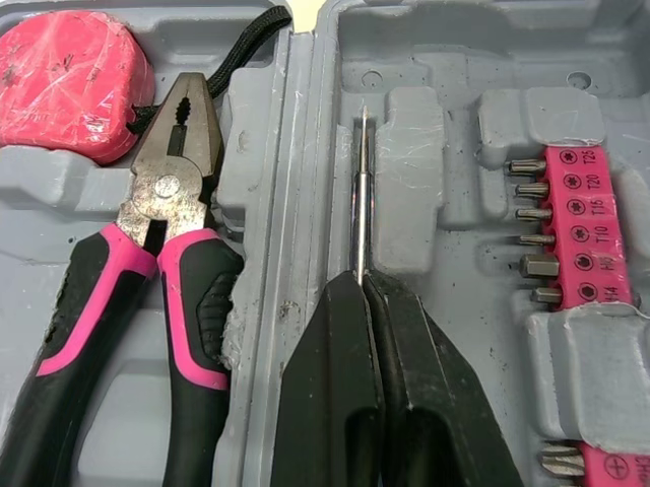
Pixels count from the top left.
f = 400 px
**What is the distance between the camera and the pliers at (164, 204) (metres)? Roughly is fine. Number only.**
0.12

**Give an estimate of the distance between the thin metal shaft at (358, 193) and pixel (262, 292). Use metres. Roughly is fine. Number only.**
0.04

**Does the gap between the lens and the thin metal shaft at (358, 193) exceed 0.3 meters? (yes/no)**
no

**What is the distance between the camera and the pink tape measure at (71, 86) (metres)? Roughly is fine. Number only.**
0.13

